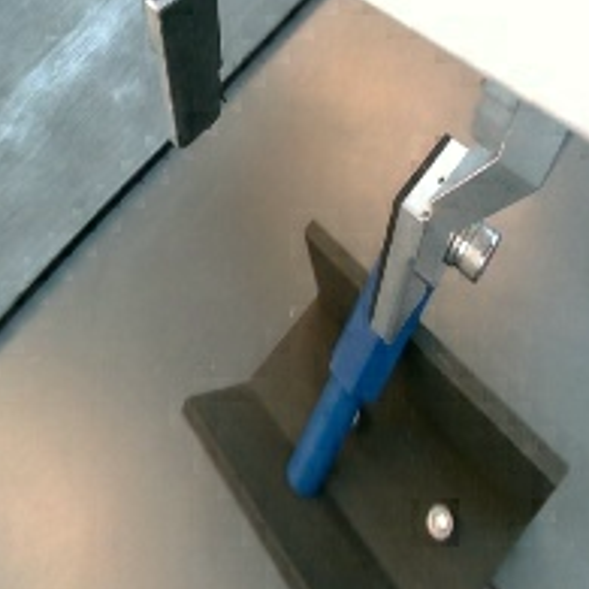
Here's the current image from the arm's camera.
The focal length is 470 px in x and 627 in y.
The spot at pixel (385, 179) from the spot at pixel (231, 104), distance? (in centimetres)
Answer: 12.1
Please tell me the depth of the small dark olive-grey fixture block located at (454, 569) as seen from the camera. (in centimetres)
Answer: 18.7
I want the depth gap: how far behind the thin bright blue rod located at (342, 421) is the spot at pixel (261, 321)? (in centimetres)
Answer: 7.1
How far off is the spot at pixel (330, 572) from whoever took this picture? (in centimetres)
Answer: 17.7
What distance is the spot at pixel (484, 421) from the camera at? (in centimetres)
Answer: 17.0
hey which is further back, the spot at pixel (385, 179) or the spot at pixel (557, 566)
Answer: spot at pixel (385, 179)
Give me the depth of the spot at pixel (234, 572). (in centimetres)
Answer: 21.0
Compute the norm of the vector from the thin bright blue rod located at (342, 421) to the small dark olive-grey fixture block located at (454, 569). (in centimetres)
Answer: 6.2
